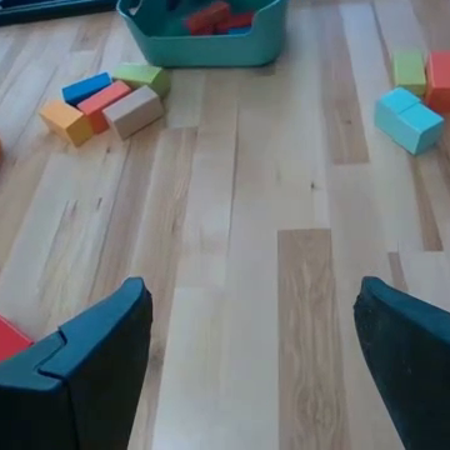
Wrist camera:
Is the breadth of the tan block at column 138, row 110 smaller than 2 centimetres?
Answer:
No.
